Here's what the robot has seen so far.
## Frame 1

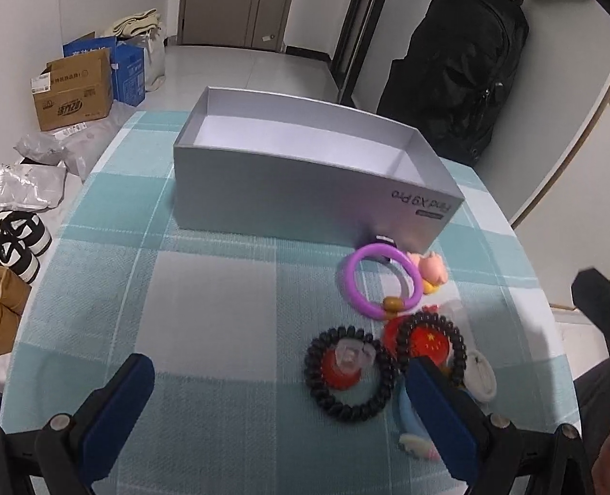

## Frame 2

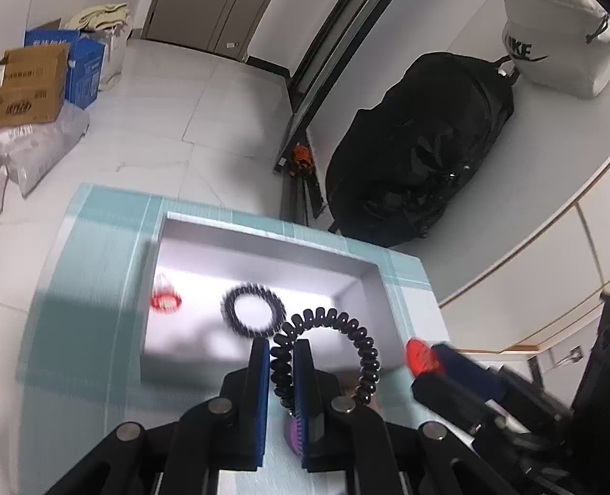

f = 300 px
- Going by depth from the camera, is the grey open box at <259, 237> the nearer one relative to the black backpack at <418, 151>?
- yes
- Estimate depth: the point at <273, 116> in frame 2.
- About 153.2 cm.
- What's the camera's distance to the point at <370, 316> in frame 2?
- Its depth is about 24.7 cm.
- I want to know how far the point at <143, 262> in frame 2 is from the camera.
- Around 21.5 cm.
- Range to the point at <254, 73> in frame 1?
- Its depth is about 159.2 cm.
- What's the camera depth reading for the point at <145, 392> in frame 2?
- Depth: 15.6 cm.
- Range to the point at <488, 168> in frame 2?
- Maybe 47.0 cm.
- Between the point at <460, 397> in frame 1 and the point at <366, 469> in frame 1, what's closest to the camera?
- The point at <460, 397> in frame 1, by the look of it.
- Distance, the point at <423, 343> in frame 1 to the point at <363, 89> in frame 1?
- Just about 134.0 cm.
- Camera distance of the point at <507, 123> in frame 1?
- Roughly 43.4 cm from the viewpoint.
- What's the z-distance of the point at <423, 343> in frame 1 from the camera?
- About 15.7 cm from the camera.
